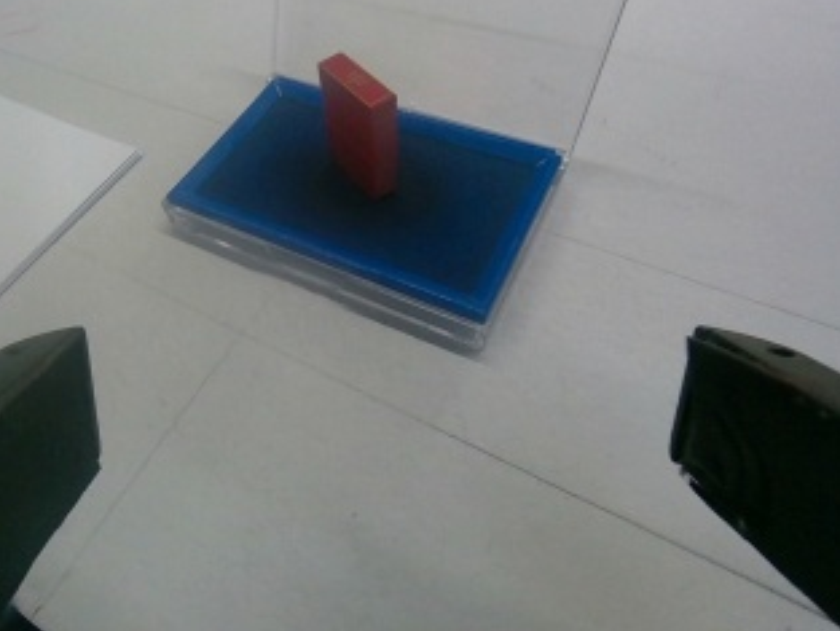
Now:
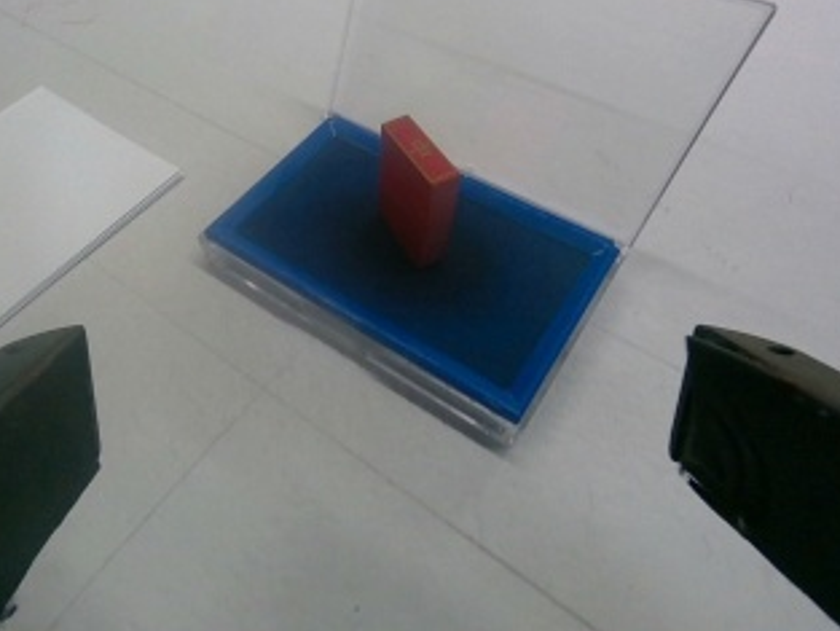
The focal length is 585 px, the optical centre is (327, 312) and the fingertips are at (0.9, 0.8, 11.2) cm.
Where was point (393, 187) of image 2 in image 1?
[337, 123]
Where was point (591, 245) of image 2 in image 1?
[534, 157]
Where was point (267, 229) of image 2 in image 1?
[226, 187]
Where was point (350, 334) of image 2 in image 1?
[318, 271]
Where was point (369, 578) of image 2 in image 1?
[362, 485]
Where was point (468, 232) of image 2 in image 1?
[417, 161]
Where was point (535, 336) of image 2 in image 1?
[491, 244]
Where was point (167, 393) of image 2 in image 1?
[150, 350]
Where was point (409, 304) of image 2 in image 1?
[369, 233]
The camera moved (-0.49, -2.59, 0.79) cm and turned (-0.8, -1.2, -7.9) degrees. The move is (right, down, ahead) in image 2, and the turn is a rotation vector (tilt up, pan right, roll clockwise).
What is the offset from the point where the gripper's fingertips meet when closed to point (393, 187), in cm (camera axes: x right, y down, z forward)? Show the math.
In image 1: (337, 123)
Lens distortion: small
Without the rotation = (337, 123) rotated by (0.8, 1.2, 7.9) degrees = (376, 118)
Parallax in y = 118 - 187 = -69 px
Pixels from centre = 118 - 312 = -194 px
Depth = (focal length * move down - pixels from centre * move ahead) / parallax = (585 * (-2.59) - (-194) * 0.79) / (-69) = (-1515.15 - (-153.26)) / (-69) = -1361.89 / (-69) = 19.7 cm
Right of the camera = (x - centre x) * depth / focal length = (393 - 327) * 19.7 / 585 = 2.2 cm
Down from the camera = (y - centre y) * depth / focal length = (187 - 312) * 19.7 / 585 = -4.2 cm
From the fingertips = (right, down, depth) - fingertips = (2.2, -4.2, 19.7) - (0.9, 0.8, 11.2) = (1.3, -5.0, 8.5) cm
Would closing now pinch that exact spot? no
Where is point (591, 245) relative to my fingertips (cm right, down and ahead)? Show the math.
In image 1: (534, 157)
Lens distortion: small
Without the rotation = (534, 157) rotated by (0.8, 1.2, 7.9) degrees = (569, 178)
Parallax in y = 178 - 245 = -67 px
Pixels from centre = 178 - 312 = -134 px
Depth = (focal length * move down - pixels from centre * move ahead) / parallax = (585 * (-2.59) - (-134) * 0.79) / (-67) = (-1515.15 - (-105.86)) / (-67) = -1409.29 / (-67) = 21.0 cm
Right of the camera = (x - centre x) * depth / focal length = (591 - 327) * 21.0 / 585 = 9.5 cm
Down from the camera = (y - centre y) * depth / focal length = (245 - 312) * 21.0 / 585 = -2.4 cm
From the fingertips = (right, down, depth) - fingertips = (9.5, -2.4, 21.0) - (0.9, 0.8, 11.2) = (8.6, -3.2, 9.8) cm
Would closing now pinch that exact spot? no
